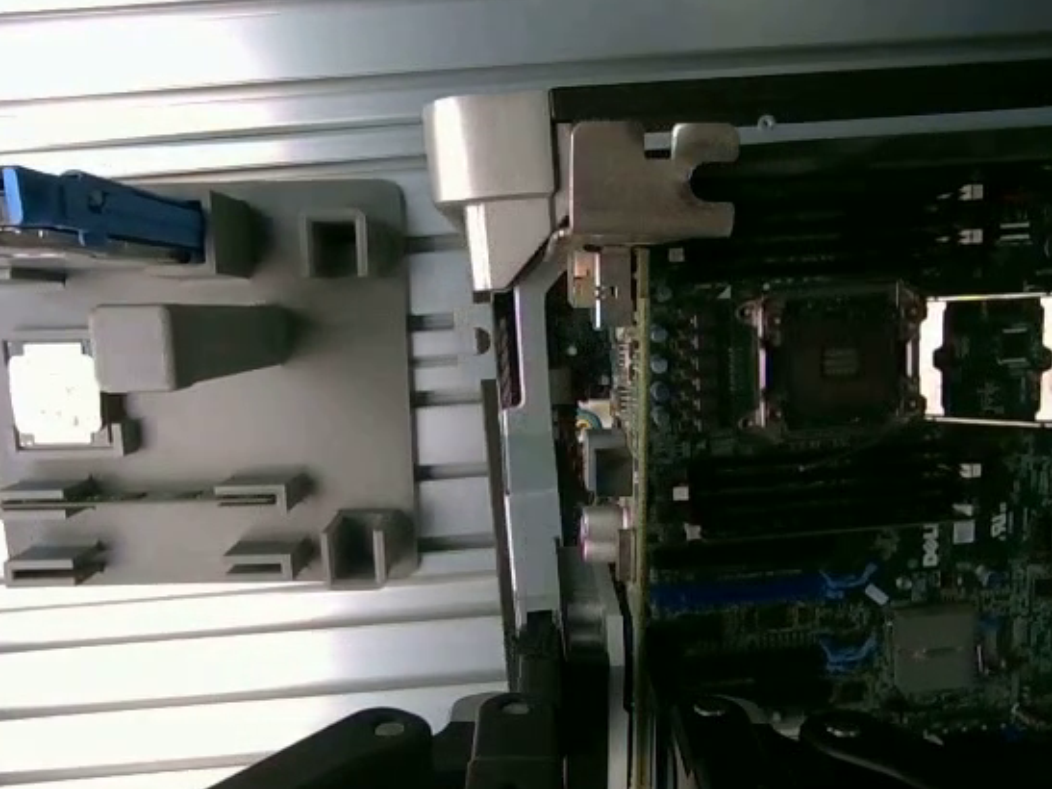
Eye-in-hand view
### If the motherboard near 862,410 were pushed a little toward the right edge of the frame, would it get farther from the centre? Return JSON.
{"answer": "yes"}

### Does hugging the right side of the frame give less or more clearance from the motherboard near 862,410 than hugging the left side? Return JSON.
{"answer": "less"}

